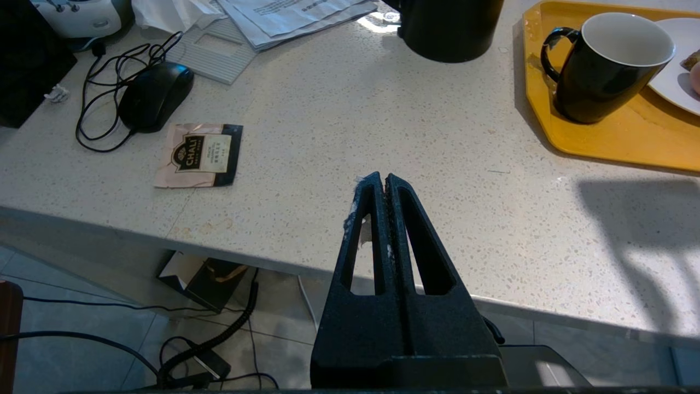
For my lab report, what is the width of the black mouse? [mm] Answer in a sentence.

The black mouse is roughly 68 millimetres across.

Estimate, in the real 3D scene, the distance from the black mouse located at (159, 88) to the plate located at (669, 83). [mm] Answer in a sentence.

The actual distance between the black mouse located at (159, 88) and the plate located at (669, 83) is close to 661 millimetres.

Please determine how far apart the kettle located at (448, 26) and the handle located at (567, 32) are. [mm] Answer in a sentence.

From the kettle located at (448, 26) to the handle located at (567, 32) it is 139 millimetres.

